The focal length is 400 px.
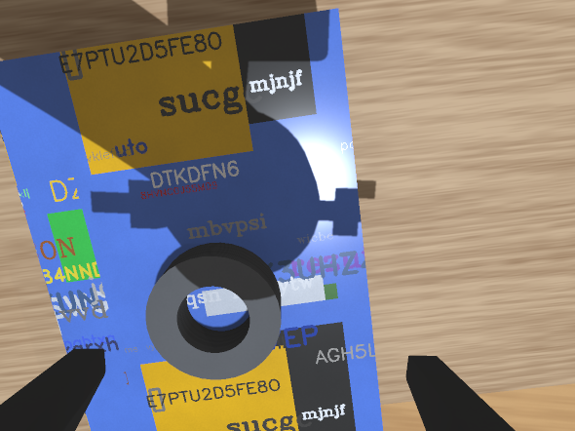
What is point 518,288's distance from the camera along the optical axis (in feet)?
0.761

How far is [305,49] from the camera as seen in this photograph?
0.168m

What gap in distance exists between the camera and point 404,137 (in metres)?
0.211

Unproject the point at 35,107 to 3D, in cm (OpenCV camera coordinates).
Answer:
(-10.9, -4.7, 17.3)

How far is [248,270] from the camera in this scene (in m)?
0.171

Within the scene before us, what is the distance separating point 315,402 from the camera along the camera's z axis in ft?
0.687

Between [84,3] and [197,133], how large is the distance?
0.298 feet

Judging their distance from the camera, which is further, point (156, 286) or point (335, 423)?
point (335, 423)

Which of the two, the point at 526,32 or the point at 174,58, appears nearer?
the point at 174,58

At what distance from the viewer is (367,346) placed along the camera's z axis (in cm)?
20.2

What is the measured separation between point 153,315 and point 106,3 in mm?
150

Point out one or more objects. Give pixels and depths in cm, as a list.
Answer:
- book (184, 180): 18.1 cm

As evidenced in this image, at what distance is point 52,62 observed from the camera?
168mm

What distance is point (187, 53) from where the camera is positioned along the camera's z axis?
6.62 inches

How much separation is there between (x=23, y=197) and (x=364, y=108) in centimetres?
16.8

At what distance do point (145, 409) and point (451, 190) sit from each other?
0.649 ft

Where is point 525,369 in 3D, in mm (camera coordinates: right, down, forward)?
(143, 92, 245)
